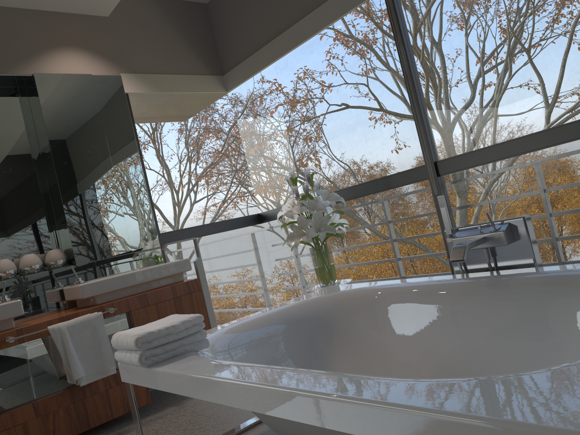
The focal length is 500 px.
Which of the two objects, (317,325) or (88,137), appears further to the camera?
(88,137)

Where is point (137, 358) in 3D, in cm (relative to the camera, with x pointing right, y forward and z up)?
(-58, 191, -56)

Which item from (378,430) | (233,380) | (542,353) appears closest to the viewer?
(378,430)

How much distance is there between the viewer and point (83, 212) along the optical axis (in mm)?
3438

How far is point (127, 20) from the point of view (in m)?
3.93

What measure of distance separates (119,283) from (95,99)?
140 centimetres

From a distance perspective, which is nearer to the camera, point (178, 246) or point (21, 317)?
point (21, 317)

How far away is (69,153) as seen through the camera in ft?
11.3

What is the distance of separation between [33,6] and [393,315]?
3.14 metres

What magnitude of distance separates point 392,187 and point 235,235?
6542 millimetres

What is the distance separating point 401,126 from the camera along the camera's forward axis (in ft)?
16.7

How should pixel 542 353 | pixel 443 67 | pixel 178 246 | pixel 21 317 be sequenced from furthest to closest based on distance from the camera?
pixel 178 246
pixel 443 67
pixel 21 317
pixel 542 353

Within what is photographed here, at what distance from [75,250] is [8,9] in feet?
5.53

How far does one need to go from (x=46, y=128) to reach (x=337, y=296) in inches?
89.1

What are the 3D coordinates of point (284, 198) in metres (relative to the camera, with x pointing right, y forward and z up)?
(-0.08, 6.71, 0.19)

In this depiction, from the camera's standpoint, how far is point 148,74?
3.95 meters

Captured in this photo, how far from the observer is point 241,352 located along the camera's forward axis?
2.30 metres

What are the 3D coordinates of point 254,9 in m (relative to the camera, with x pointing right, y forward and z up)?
(-0.28, 3.99, 1.61)

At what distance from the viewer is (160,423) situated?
280cm

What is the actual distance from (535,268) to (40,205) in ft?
10.2

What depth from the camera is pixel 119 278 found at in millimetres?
3125

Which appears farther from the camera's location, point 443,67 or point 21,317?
point 443,67

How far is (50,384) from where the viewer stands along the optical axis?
2776 millimetres
